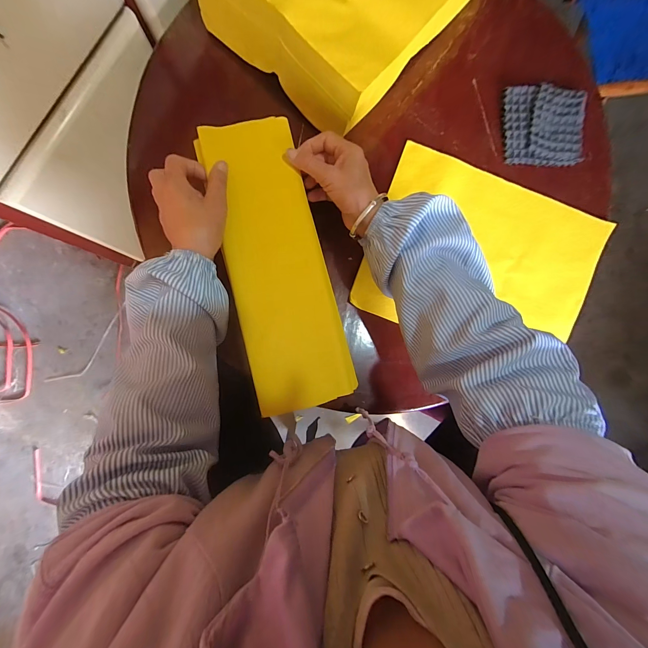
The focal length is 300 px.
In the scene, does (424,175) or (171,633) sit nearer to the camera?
(171,633)

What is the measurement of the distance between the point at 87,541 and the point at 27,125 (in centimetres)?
51.9

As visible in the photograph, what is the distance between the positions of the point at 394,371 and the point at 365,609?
12.14 inches

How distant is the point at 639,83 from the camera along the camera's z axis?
749mm

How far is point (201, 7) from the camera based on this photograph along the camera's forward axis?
0.41 m

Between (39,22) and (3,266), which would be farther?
(3,266)

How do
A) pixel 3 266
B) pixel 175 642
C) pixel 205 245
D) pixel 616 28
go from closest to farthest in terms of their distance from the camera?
1. pixel 175 642
2. pixel 205 245
3. pixel 616 28
4. pixel 3 266

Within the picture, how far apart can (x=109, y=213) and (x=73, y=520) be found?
55.1 centimetres

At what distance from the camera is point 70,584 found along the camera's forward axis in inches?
7.03

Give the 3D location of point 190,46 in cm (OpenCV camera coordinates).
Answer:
(-21.3, -44.2, 48.2)

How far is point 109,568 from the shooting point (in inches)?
7.34

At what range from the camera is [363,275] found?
454mm

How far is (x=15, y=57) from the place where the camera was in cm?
35.2

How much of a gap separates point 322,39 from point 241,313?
32.4 centimetres

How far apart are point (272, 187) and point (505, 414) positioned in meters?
0.35

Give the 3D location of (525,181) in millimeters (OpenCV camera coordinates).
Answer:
(328, -233, 496)

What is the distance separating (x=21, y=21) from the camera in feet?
1.12

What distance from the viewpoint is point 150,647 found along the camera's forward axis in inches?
5.82

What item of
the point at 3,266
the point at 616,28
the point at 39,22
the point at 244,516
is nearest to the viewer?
the point at 244,516

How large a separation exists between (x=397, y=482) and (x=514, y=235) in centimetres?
42.3

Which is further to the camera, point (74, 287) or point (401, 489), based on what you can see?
point (74, 287)

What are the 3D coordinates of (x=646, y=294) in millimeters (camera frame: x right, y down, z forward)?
(1054, -97, 993)

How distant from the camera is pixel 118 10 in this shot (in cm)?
42.7
